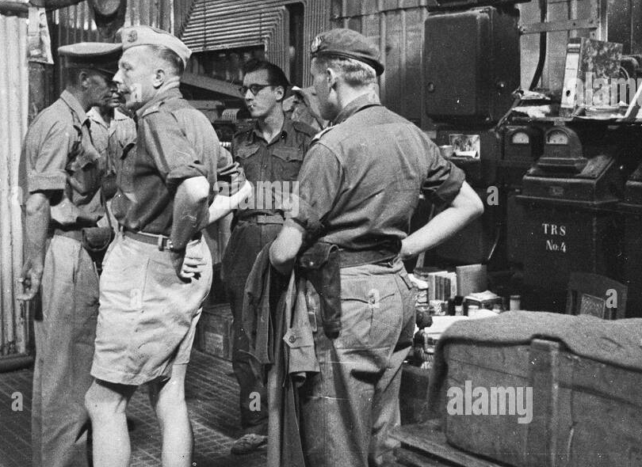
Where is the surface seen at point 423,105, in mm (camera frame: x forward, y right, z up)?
(5771, 659, 827)

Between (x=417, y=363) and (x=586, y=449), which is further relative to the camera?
(x=417, y=363)

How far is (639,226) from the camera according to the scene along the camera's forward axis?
3934 mm

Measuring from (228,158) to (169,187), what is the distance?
598 millimetres

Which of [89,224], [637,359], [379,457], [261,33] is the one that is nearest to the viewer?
[637,359]

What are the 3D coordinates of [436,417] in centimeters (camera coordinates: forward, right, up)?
(271, 35, -56)

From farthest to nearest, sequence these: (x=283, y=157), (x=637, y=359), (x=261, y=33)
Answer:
(x=261, y=33), (x=283, y=157), (x=637, y=359)

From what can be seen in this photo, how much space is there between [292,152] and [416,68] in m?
1.42

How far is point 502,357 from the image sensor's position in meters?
2.35

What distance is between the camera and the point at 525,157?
4609 millimetres

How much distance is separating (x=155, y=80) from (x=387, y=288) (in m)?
1.24

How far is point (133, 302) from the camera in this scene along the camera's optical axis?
11.1 ft

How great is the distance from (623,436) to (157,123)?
203cm

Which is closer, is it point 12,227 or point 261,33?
point 12,227

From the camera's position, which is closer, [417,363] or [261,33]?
[417,363]

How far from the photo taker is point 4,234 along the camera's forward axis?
592cm

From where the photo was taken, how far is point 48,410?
13.1 feet

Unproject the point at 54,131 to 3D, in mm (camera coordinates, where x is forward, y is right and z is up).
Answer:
(3910, -1202, 460)

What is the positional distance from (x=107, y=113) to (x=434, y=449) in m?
2.53

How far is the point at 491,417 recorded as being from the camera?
235 cm

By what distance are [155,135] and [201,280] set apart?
1.98 ft

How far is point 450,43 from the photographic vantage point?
4.83 m

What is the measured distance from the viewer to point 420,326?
144 inches
